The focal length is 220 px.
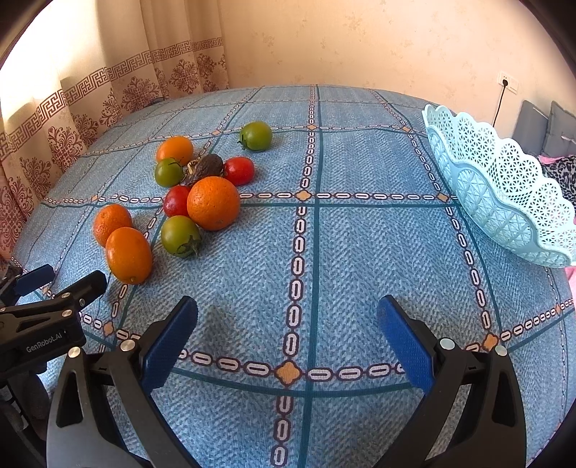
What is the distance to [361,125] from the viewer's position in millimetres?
248

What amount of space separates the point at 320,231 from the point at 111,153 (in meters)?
0.372

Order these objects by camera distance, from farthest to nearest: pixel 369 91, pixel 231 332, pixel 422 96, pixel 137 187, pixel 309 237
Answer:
pixel 422 96, pixel 369 91, pixel 137 187, pixel 309 237, pixel 231 332

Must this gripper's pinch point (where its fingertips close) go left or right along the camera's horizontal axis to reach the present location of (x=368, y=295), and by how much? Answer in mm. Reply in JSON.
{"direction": "right", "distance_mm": 47}

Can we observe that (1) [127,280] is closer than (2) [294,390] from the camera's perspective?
No

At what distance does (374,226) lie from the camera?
5.88 inches

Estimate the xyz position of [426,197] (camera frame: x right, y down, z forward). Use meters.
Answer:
(0.122, -0.034, 0.162)

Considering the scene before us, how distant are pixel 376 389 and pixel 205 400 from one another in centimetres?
8.8

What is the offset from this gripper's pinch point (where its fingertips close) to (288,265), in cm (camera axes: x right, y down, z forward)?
(0.0, -1.8, 0.7)

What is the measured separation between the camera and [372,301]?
117 mm

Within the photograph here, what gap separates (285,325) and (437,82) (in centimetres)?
124.9

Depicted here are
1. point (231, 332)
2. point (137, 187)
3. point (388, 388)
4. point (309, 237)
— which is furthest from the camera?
point (137, 187)

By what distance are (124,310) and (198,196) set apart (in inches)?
3.83

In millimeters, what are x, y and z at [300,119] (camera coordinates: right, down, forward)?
(19, -155, 266)

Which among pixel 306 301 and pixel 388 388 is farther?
pixel 306 301

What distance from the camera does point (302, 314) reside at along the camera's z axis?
0.383ft

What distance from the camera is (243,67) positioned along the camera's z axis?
2.826 feet

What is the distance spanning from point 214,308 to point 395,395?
0.372 ft

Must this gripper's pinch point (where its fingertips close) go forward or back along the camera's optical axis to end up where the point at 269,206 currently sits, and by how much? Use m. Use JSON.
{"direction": "forward", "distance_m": 0.041}

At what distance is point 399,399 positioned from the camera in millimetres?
79

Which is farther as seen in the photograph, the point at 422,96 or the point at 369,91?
the point at 422,96

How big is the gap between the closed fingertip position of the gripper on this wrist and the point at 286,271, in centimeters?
1.6

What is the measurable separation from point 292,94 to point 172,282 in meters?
0.394

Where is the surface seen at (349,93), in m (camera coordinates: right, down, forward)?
(0.126, -0.284, 0.361)

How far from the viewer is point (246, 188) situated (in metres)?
0.186

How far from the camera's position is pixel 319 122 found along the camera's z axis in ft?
0.849

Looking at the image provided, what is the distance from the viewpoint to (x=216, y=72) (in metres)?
0.828
